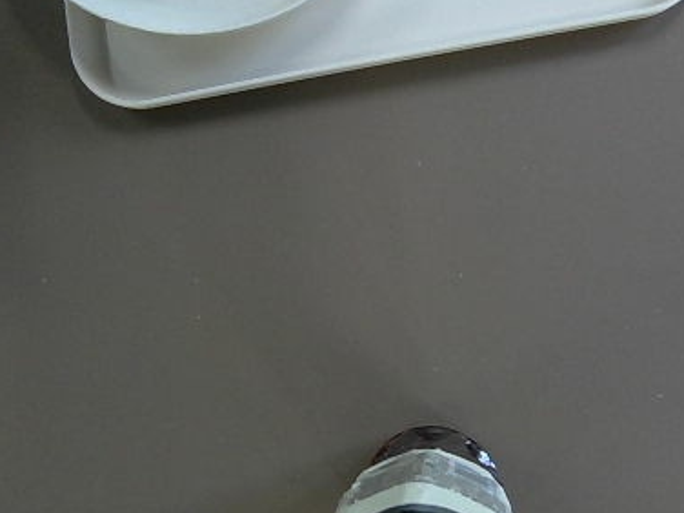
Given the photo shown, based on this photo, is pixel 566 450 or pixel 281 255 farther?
pixel 281 255

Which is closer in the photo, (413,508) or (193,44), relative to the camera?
(413,508)

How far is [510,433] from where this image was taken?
15.22 inches

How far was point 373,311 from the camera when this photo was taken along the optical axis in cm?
40.0

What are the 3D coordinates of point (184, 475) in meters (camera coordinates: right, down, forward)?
(-0.076, 0.106, 0.402)

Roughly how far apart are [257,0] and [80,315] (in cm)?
17.6

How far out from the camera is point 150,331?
0.412 m

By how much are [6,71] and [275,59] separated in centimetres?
13.9

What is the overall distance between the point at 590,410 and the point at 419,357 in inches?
3.25

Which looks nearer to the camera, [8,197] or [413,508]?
[413,508]

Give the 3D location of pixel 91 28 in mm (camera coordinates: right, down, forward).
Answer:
(-124, -113, 428)

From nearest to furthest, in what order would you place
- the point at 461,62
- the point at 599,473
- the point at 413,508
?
the point at 413,508 < the point at 599,473 < the point at 461,62

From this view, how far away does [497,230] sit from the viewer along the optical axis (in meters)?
0.398

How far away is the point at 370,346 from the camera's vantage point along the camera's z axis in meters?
0.399

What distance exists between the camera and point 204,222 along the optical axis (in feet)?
1.362

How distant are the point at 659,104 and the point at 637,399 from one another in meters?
0.138

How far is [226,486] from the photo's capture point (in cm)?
39.9

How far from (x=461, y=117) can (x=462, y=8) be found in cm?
5.3

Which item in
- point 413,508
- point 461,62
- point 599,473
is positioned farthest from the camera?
point 461,62

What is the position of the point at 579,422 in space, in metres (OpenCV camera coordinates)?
(0.110, 0.077, 0.383)

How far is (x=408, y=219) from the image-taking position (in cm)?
40.3

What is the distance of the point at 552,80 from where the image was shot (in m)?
0.403
